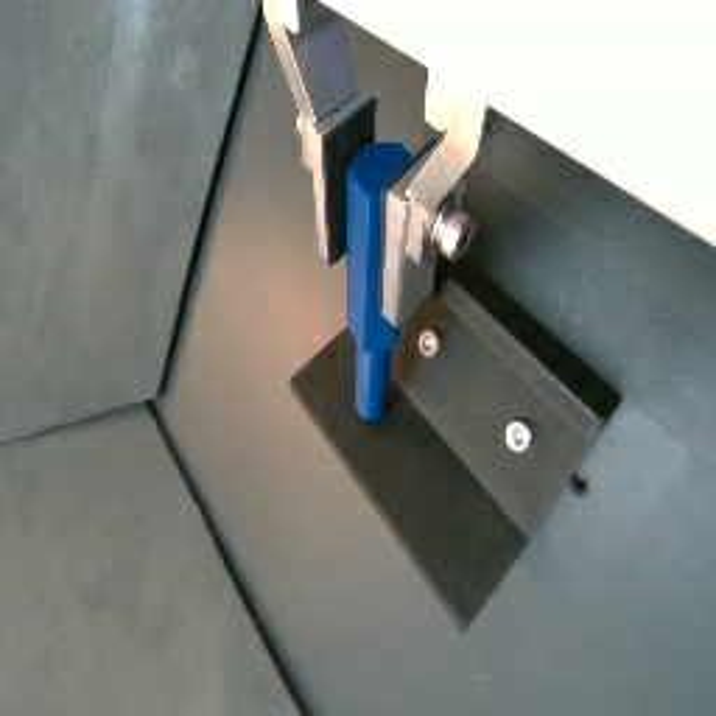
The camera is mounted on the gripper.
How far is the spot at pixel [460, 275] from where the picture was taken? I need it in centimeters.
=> Approx. 16.8 centimeters
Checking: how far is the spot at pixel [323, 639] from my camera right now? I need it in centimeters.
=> Approx. 27.2 centimeters
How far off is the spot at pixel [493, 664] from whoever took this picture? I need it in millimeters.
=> Approx. 203 millimeters
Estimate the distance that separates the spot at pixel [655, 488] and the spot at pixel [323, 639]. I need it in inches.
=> Approx. 7.7 inches
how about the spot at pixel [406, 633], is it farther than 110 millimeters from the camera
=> Yep
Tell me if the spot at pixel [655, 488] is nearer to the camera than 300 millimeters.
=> Yep
